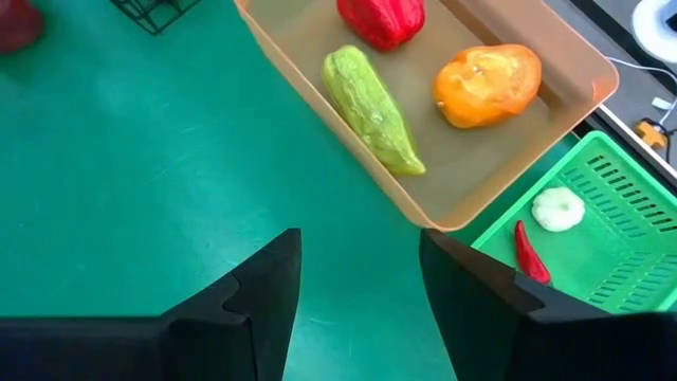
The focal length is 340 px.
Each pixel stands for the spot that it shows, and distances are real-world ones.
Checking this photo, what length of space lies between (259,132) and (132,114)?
0.12 m

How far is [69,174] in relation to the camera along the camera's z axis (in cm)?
30.4

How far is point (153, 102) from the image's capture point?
1.046ft

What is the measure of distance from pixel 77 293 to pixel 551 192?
1.303 feet

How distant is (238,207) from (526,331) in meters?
0.26

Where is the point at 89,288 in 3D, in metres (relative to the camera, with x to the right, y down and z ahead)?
(-0.204, 0.083, 0.282)

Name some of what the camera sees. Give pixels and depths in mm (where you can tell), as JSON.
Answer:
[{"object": "green bin", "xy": [624, 243], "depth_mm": 284}, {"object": "red chilli", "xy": [529, 254], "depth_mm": 273}, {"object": "white garlic", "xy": [556, 207], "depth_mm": 272}, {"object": "green cucumber", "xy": [369, 106], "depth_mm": 266}, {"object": "red pepper", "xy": [383, 19], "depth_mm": 284}, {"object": "tan tray", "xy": [464, 201]}]

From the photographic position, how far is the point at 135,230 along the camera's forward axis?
0.960 ft

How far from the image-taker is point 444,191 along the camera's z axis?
299 millimetres

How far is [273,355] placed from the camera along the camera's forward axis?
7.4 cm

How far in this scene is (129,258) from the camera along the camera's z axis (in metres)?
0.29

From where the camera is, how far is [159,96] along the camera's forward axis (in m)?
0.32

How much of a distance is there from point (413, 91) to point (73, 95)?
319 mm

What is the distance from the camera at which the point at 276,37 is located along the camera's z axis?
1.086 feet

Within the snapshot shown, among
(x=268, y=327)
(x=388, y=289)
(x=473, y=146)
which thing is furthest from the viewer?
(x=473, y=146)

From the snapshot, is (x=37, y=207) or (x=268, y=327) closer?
(x=268, y=327)

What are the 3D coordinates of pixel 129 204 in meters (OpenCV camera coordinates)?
(-0.180, 0.015, 0.298)
